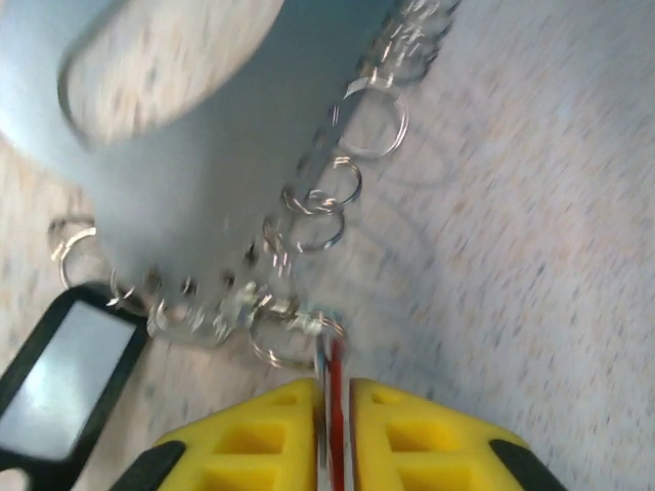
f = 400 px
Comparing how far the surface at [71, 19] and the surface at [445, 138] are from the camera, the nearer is the surface at [71, 19].
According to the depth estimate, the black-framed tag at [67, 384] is nine centimetres from the camera.
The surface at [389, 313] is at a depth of thirteen centimetres.
